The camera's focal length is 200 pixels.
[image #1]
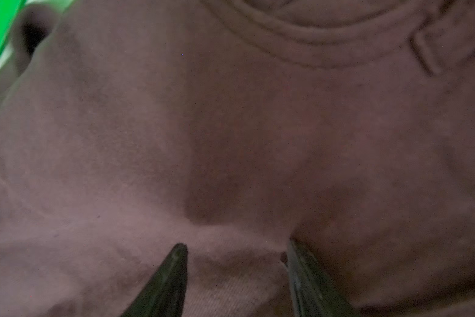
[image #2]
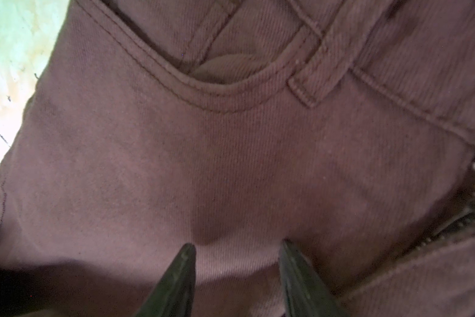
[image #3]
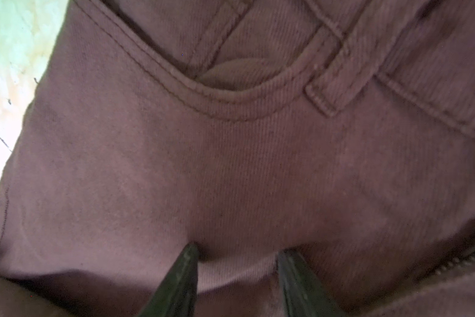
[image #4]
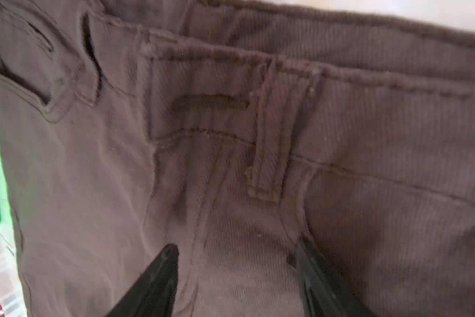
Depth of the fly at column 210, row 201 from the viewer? 104 mm.
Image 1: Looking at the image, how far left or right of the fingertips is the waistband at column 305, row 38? 31 mm right.
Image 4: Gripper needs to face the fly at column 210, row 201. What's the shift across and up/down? 13 mm left, 17 mm up.
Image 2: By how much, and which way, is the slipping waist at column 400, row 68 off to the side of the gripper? 60 mm right.
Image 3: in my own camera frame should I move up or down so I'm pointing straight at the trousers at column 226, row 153 Up.
